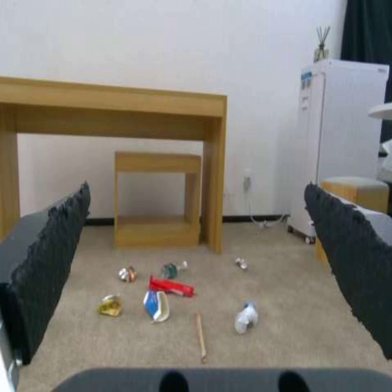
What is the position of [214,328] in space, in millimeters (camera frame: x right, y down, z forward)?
(71, 391, 1025)

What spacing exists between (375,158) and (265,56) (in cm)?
105.7

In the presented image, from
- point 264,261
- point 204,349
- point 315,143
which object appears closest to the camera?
point 204,349

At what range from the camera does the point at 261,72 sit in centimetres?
233.2

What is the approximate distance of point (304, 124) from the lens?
2029 millimetres

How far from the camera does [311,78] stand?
1973 mm

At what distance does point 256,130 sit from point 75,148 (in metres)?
1.54

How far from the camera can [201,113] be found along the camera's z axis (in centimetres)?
159.2

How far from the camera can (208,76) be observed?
2205 millimetres

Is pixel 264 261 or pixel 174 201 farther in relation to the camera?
pixel 174 201

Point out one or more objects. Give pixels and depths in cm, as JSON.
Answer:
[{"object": "red wrapper", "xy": [171, 285], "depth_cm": 121.4}, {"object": "wooden stick", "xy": [201, 335], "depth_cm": 94.6}, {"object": "white fridge", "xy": [337, 142], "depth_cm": 192.9}]

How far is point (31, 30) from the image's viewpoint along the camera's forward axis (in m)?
1.80

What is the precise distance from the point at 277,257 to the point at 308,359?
2.696ft

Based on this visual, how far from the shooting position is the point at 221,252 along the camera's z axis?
172.2cm

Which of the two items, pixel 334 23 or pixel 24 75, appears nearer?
pixel 24 75

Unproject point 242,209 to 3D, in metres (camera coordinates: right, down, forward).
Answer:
(0.424, 0.092, 2.414)

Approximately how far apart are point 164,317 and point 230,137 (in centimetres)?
154.9

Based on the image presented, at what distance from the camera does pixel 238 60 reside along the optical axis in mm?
2261
